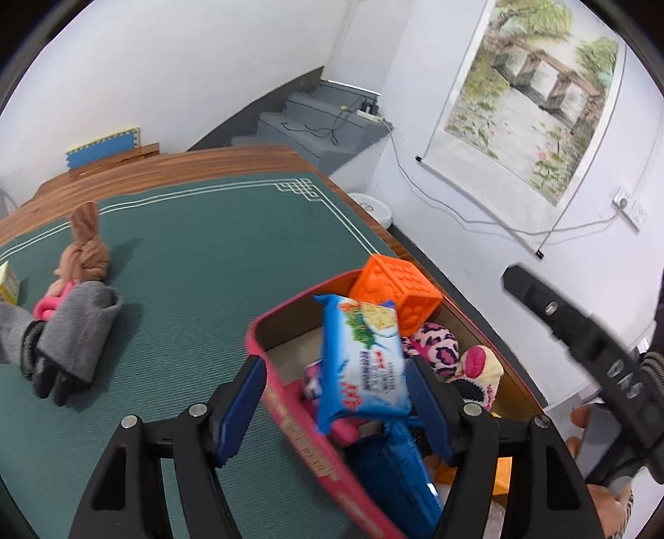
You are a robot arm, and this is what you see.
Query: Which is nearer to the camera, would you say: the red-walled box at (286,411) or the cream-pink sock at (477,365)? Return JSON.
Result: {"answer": "red-walled box"}
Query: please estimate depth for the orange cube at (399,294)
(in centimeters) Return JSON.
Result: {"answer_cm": 19.0}
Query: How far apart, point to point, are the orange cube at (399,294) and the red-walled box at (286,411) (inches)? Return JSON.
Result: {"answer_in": 4.5}
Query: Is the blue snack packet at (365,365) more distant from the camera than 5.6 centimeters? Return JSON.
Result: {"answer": true}
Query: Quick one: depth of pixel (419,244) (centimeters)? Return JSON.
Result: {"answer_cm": 134.9}
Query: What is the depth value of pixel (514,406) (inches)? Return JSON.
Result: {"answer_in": 7.4}
